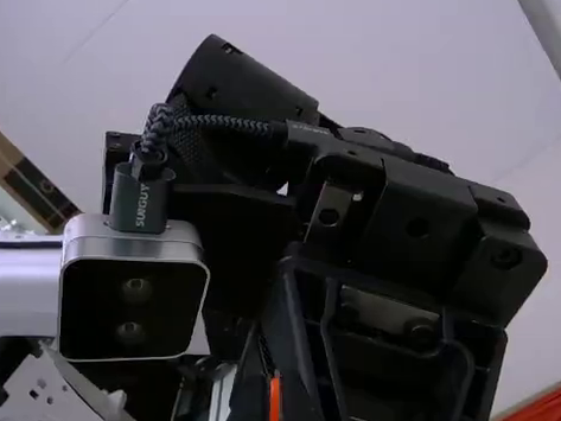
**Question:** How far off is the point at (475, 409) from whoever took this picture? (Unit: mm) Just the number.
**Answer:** 113

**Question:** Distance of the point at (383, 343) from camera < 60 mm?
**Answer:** No.

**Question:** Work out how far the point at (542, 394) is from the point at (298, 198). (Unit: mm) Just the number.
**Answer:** 462

